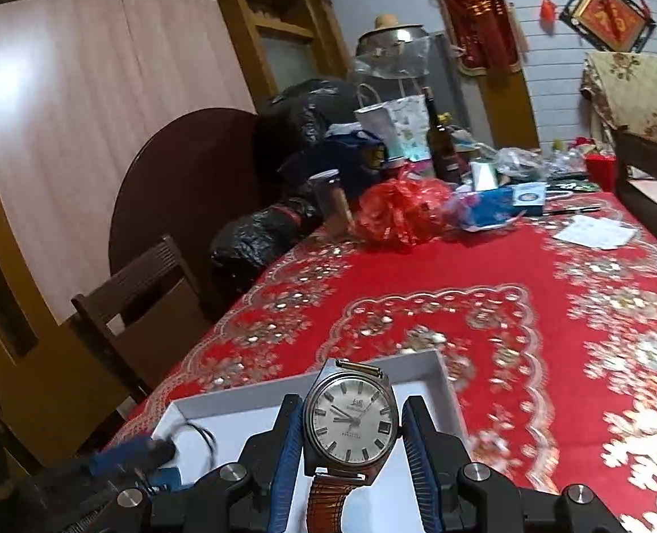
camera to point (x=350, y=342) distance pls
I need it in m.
0.46m.
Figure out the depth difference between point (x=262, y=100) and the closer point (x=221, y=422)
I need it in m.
1.38m.
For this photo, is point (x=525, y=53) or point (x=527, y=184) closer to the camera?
Point (x=527, y=184).
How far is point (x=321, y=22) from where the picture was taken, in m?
2.23m.
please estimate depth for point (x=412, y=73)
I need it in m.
1.71m.
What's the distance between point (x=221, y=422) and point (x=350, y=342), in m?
0.20m.
